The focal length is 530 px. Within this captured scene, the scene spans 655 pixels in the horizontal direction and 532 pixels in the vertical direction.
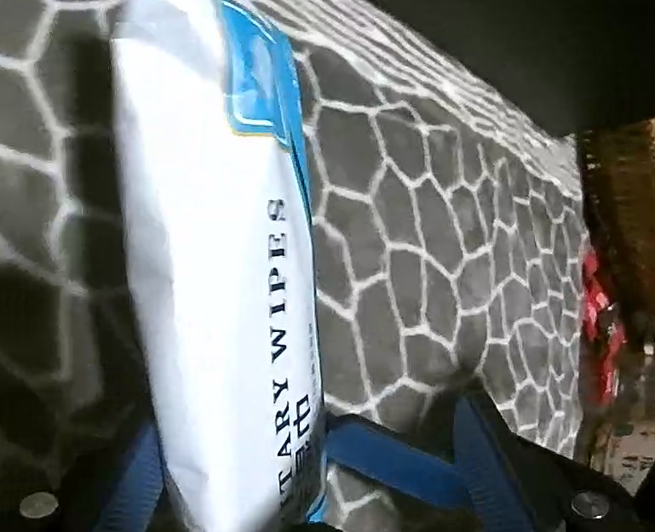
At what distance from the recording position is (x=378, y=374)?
7.75 inches

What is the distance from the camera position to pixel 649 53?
209 mm

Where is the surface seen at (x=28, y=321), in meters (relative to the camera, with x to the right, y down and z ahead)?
(-0.073, 0.014, 0.114)

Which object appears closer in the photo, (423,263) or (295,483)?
(295,483)

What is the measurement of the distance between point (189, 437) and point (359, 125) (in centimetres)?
14.0

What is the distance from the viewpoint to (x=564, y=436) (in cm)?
31.6

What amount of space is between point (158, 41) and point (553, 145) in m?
0.308

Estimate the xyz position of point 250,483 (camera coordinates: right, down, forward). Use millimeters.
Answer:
(-17, 48, 108)

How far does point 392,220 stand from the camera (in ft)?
0.681

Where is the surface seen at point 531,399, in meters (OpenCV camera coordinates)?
(0.120, 0.078, 0.284)

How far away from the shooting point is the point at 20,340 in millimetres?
112

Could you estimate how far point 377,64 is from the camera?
20.8 cm

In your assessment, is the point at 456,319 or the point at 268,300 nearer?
the point at 268,300

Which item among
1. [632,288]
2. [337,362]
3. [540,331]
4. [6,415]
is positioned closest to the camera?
[6,415]

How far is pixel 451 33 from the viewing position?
22.6cm

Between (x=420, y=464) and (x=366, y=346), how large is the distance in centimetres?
5.0

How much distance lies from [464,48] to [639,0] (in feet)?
0.300

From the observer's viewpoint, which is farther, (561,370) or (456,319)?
(561,370)

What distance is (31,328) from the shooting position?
0.374 feet

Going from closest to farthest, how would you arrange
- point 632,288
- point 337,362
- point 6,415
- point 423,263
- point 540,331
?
point 6,415 → point 337,362 → point 423,263 → point 540,331 → point 632,288

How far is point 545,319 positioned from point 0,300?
0.286 metres

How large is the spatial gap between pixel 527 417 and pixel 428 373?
10.4 cm

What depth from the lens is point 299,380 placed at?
0.125m
